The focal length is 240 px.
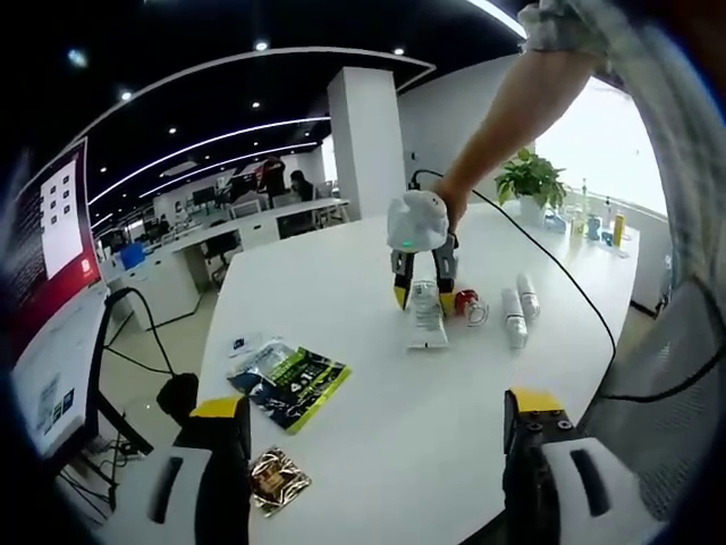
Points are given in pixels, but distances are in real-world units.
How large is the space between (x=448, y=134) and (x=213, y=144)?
498.7 centimetres

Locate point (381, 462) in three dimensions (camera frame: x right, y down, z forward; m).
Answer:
(0.007, 0.161, 0.178)

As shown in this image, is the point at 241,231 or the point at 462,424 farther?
the point at 241,231

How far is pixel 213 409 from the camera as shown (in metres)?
0.08

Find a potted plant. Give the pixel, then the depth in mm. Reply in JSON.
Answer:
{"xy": [529, 179], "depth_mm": 867}

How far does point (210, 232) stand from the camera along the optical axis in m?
2.27

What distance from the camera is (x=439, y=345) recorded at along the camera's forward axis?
0.32 m

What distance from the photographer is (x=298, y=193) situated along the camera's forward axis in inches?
127.31

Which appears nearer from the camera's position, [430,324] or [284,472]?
[284,472]

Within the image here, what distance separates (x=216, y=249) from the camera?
8.675 feet

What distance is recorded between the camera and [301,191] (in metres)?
3.21

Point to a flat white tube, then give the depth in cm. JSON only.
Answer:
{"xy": [427, 315], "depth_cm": 35.7}

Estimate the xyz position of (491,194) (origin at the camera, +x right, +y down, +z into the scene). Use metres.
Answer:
(1.428, -1.126, 2.500)

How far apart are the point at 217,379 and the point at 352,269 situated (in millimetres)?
409

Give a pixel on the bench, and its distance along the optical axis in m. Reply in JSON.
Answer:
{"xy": [374, 375], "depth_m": 0.284}

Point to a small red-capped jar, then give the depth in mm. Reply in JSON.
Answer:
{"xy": [467, 304], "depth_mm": 350}

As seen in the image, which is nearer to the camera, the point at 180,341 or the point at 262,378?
the point at 262,378

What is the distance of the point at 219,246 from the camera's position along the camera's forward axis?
2642 millimetres

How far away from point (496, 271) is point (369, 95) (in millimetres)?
2869

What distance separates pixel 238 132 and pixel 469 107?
13.487 ft

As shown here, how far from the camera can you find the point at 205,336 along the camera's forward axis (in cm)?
162.9
